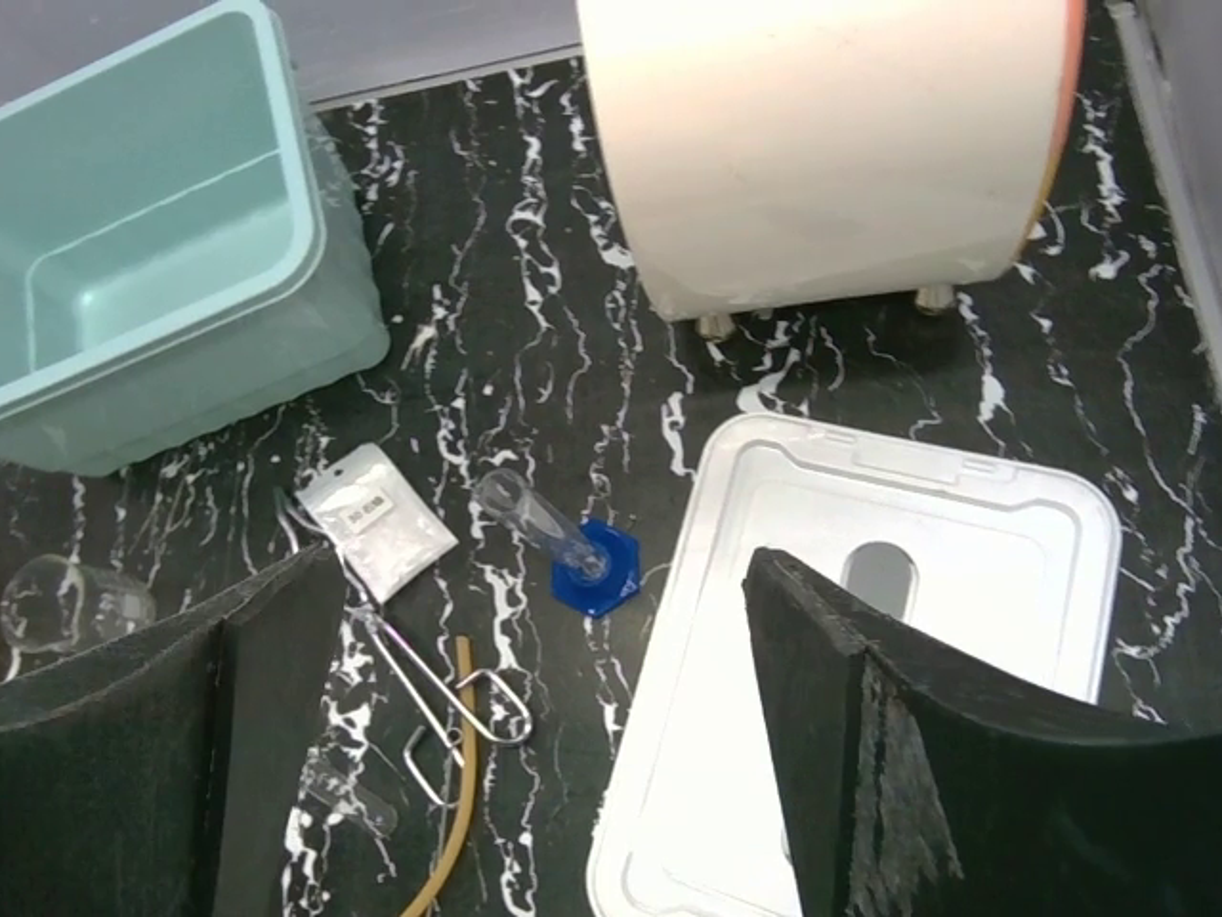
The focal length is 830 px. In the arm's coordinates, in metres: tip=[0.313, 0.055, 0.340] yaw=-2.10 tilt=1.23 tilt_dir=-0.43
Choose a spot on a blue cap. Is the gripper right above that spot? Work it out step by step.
Blue cap: at (596, 570)
Going straight down, the gripper lands at: (720, 693)
Offset right in the picture ≈ -0.062 m
Offset up in the picture ≈ 0.068 m
Picture right, in the arm's axes = (cos(yaw), sin(yaw)) = (cos(-2.10), sin(-2.10)) = (-0.505, -0.863)
Picture up, in the arm's axes = (-sin(yaw), cos(yaw)) = (0.863, -0.505)
Move = offset right × picture right + offset up × picture up = -0.062 × (-0.505, -0.863) + 0.068 × (0.863, -0.505) = (0.090, 0.019) m
Target = tip + move = (0.313, 0.055) + (0.090, 0.019) = (0.403, 0.074) m
Distance to move = √(0.090² + 0.019²) = 0.092 m
Lined up (within 0.02 m)? 0.092 ≥ 0.02, so no
